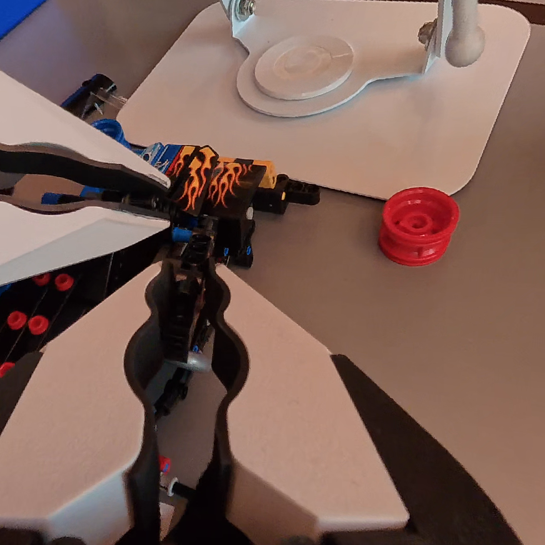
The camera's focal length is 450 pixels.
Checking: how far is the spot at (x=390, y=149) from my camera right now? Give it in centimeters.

About 26.6 cm

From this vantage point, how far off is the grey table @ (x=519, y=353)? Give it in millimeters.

About 200 mm

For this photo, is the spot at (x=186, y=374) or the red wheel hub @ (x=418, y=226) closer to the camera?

The spot at (x=186, y=374)

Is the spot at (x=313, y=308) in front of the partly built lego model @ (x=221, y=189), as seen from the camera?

No

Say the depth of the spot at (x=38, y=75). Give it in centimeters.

About 36.0 cm

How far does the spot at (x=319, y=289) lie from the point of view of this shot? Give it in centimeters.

About 22.4 cm

